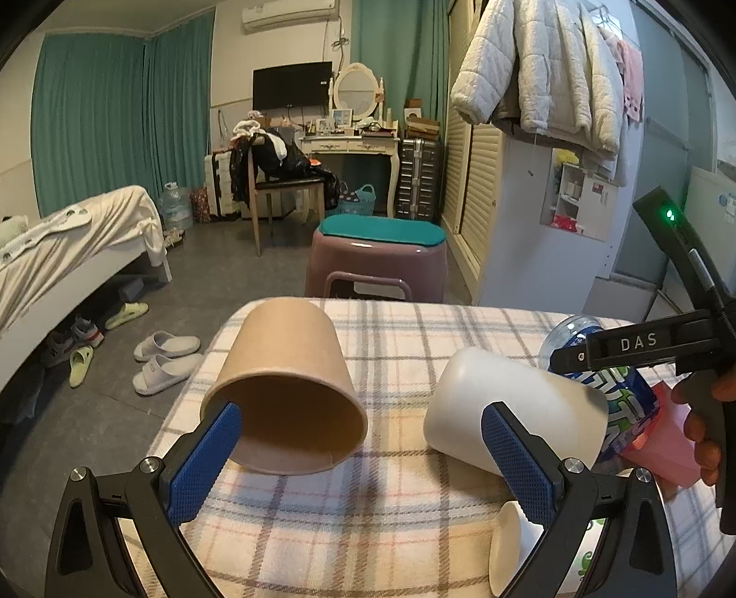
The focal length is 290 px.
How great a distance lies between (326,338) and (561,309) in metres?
1.431

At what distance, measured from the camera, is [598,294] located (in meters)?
1.165

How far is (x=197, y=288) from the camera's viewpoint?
135.5cm

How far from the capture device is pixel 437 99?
2016 mm

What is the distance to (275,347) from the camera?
0.135 meters

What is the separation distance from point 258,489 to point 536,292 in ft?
4.398

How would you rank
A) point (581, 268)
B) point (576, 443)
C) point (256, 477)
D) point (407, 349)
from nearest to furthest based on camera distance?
1. point (576, 443)
2. point (256, 477)
3. point (407, 349)
4. point (581, 268)

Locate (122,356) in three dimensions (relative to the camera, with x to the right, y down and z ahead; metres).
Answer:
(-1.003, 0.215, 0.867)

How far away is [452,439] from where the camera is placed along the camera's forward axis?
0.470 feet

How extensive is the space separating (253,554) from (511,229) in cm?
121.6

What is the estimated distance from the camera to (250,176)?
57.63 inches

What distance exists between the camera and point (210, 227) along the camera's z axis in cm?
226.7

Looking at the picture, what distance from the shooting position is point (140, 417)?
2.149 feet

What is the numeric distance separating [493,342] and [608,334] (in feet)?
0.502

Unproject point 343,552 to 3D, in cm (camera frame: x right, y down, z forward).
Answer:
(-1.2, 13.3, 11.2)

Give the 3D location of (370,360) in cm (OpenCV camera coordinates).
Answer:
(0.2, 5.2, 24.6)

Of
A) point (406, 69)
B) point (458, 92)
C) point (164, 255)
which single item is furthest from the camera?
point (406, 69)

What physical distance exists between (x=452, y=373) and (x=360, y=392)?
8.8 cm

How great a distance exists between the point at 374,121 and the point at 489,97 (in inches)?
61.12

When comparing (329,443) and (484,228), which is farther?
(484,228)

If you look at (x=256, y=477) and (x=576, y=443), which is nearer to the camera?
(x=576, y=443)

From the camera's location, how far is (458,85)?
2.117ft

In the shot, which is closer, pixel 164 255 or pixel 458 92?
pixel 458 92
